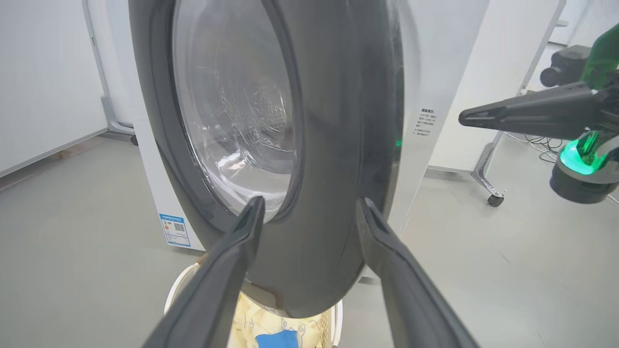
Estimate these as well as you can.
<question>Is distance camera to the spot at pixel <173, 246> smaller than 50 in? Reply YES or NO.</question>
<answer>YES</answer>
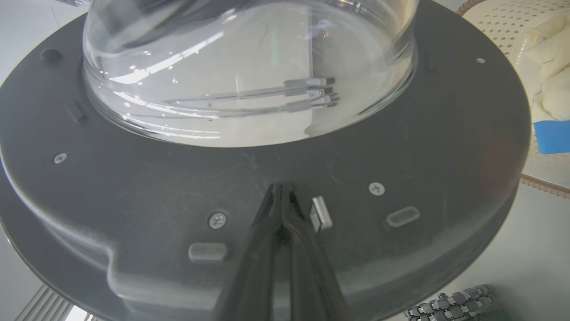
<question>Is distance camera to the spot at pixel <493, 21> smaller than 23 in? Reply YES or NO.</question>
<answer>YES</answer>
